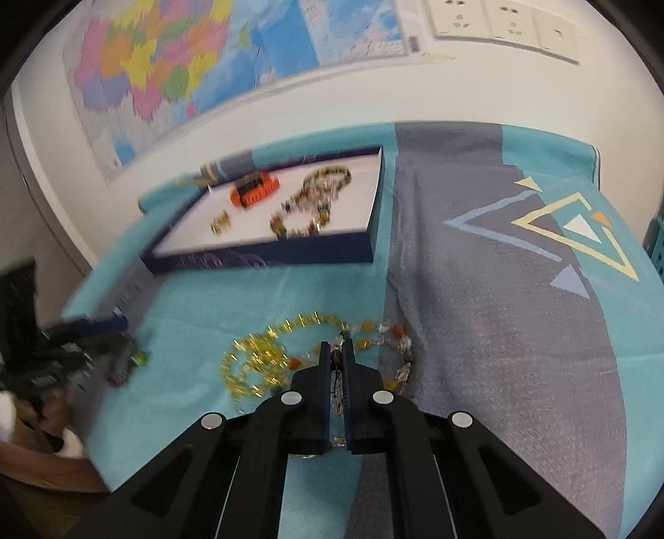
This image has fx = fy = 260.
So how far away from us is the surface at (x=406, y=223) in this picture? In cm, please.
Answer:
21.5cm
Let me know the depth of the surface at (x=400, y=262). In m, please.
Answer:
0.185m
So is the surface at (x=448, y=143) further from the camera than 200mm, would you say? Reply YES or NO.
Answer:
YES
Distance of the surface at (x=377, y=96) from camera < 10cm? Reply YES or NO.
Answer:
NO
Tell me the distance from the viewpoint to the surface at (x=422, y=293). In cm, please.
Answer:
15.9cm
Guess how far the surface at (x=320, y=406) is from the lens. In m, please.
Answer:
0.076m
